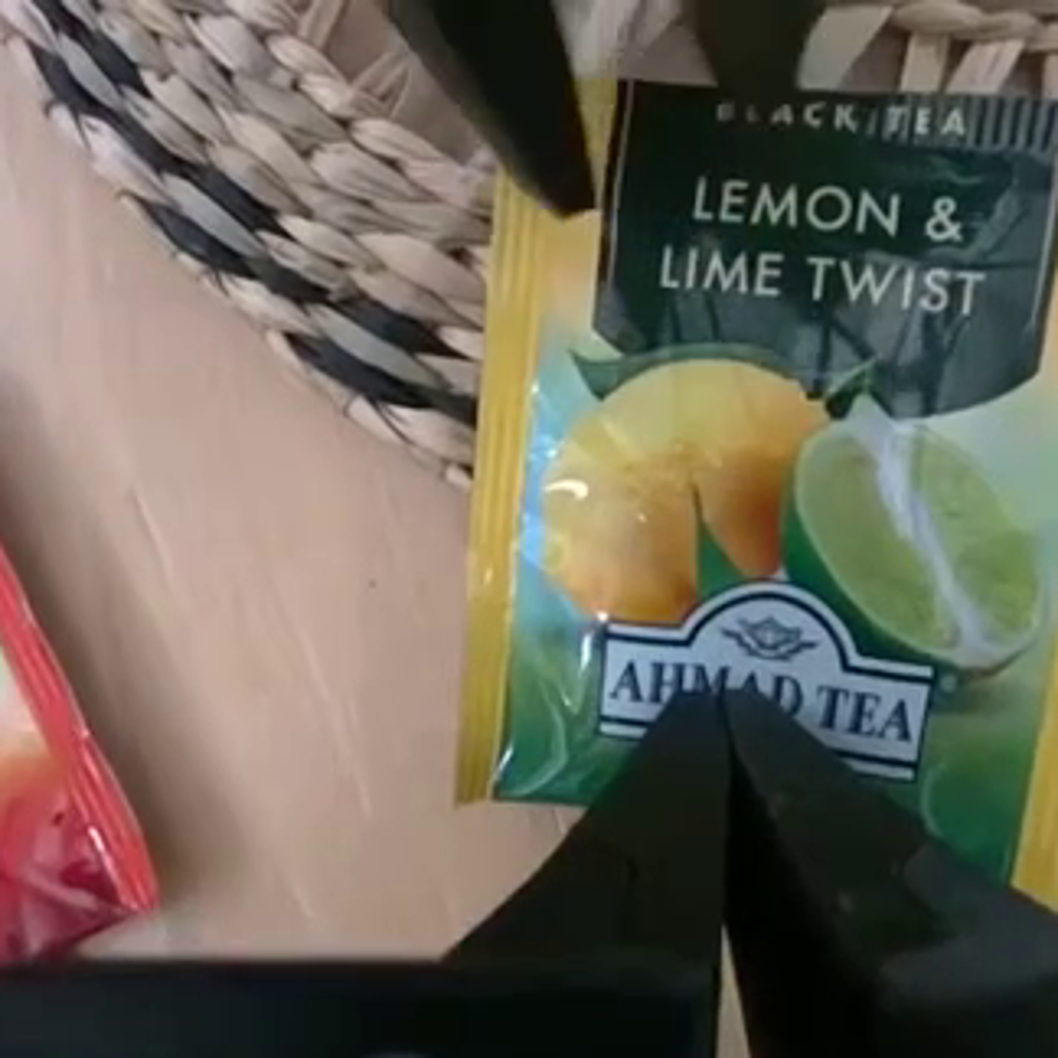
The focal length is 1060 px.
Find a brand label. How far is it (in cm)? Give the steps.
Location: (716, 667)
Edges: (596, 644), (928, 696)
Apparent size = √((928 − 596)² + (696 − 644)²) = 336 px
Physical size ≈ 3.3 cm
Depth = focal length × physical size ÷ apparent size = 1060 × 3.3 ÷ 336 = 10.4 cm
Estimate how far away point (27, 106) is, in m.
0.126
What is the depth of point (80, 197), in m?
0.125
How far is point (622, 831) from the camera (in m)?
0.075
